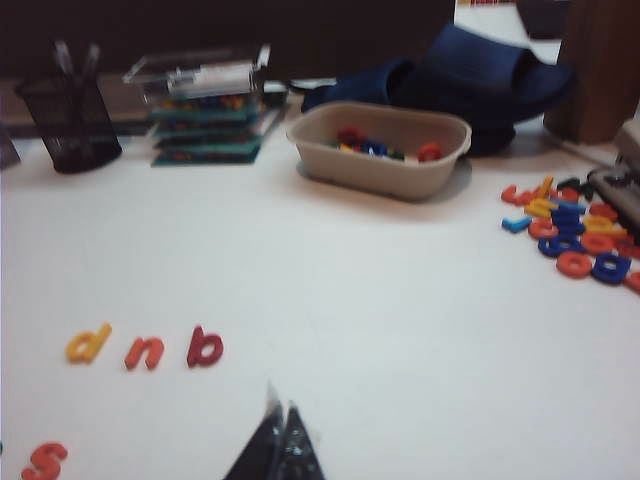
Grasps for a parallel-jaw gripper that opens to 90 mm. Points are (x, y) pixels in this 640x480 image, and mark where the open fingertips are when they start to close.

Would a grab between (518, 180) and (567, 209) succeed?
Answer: Yes

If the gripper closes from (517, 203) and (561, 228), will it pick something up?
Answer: No

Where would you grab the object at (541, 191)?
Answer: [[526, 185], [559, 201]]

